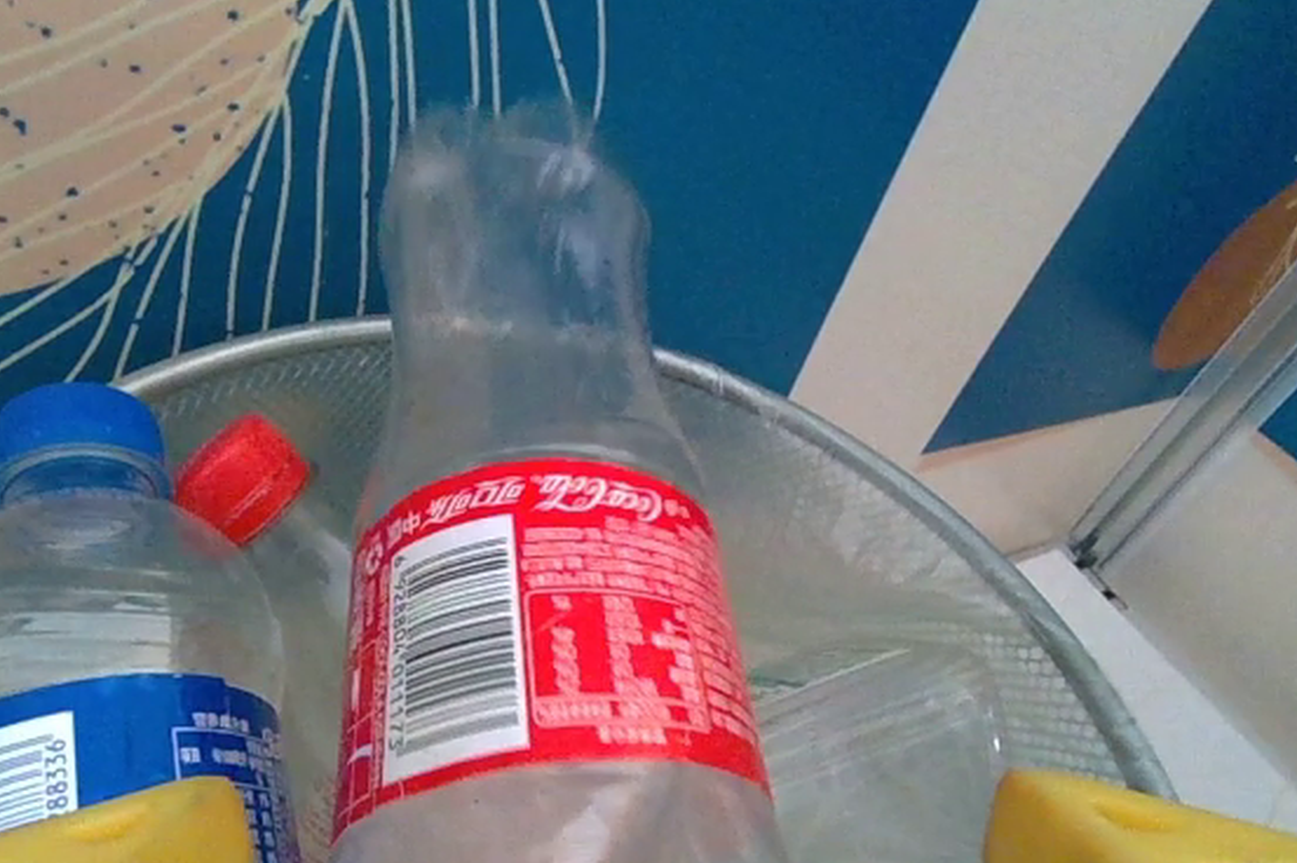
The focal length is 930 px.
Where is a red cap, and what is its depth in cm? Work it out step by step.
Location: (238, 474)
Opposite edges: (206, 444), (280, 518)
Apparent size = √((280 - 206)² + (518 - 444)²) = 105 px
Actual size ≈ 2.2 cm
Distance from the camera = focal length · actual size / apparent size = 930 · 2.2 / 105 = 19.5 cm
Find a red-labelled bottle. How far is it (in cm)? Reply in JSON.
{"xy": [542, 671], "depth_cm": 11.9}
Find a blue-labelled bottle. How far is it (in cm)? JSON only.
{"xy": [71, 671], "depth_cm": 13.1}
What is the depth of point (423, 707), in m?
0.12
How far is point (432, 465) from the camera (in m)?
0.14
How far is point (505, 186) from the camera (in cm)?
19.6
